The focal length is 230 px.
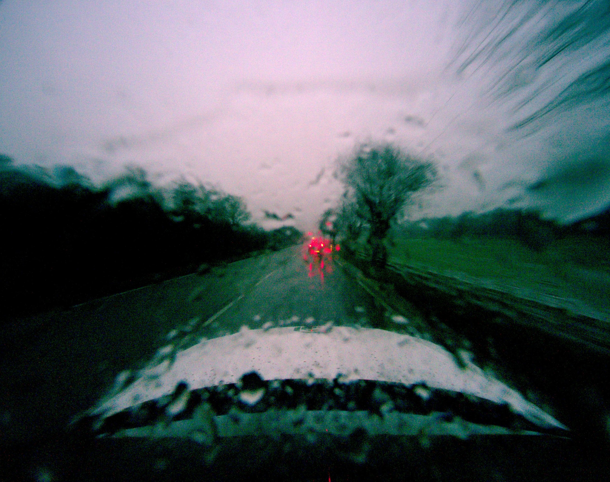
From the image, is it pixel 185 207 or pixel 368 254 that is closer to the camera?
pixel 185 207

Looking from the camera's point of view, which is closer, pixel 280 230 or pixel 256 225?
pixel 280 230

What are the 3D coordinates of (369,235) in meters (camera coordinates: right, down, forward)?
(6.03, -0.42, 22.90)

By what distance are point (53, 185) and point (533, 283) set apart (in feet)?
98.2

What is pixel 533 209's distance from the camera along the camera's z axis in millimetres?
4525

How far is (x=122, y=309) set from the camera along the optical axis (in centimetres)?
531

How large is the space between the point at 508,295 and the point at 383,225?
9616mm

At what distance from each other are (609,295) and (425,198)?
12324 millimetres

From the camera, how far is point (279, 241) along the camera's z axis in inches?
2355

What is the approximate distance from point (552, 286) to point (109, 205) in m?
28.8

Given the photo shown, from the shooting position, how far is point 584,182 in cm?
475

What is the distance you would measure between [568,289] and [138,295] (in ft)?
79.5

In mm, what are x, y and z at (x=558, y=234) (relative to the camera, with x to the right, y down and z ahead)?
(5002, -90, 4577)

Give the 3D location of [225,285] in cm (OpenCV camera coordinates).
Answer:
(-294, 159, 796)

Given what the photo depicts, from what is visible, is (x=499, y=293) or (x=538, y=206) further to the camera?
(x=499, y=293)

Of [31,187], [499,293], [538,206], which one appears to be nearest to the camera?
[538,206]

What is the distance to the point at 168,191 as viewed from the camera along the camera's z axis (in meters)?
19.0

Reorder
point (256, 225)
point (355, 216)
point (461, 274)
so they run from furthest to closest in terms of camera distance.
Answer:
point (256, 225) > point (355, 216) > point (461, 274)

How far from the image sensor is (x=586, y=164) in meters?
4.81

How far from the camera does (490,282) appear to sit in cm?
1836

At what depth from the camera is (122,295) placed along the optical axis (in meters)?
6.86

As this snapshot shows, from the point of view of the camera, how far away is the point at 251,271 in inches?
472

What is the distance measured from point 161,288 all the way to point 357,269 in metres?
8.91
